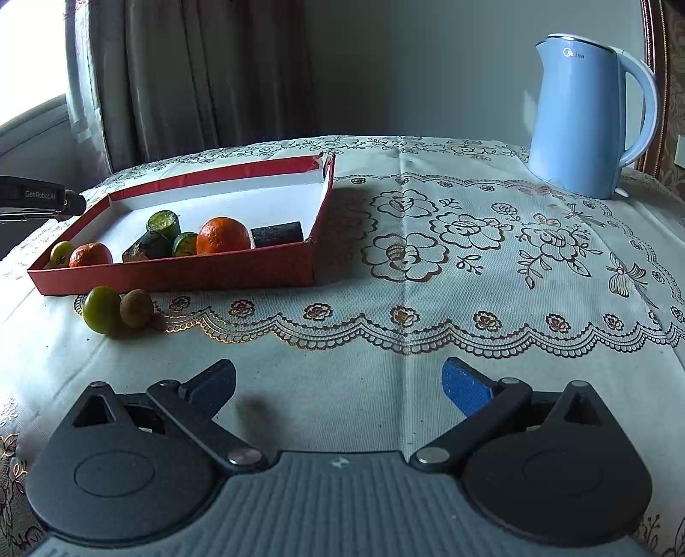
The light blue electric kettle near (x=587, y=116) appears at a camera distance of 28.1 cm.
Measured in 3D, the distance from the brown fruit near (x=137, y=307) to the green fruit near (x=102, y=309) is 3.1 cm.
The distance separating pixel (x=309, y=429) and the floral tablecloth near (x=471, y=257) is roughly 17.3 cm.
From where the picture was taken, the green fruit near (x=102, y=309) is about 17.8 cm away.
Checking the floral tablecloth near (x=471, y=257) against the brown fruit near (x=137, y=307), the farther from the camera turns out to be the floral tablecloth.
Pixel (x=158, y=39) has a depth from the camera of 57.7 cm.
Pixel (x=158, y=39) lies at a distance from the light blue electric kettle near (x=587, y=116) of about 98.5 cm.
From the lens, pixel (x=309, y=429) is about 13.4 cm away.
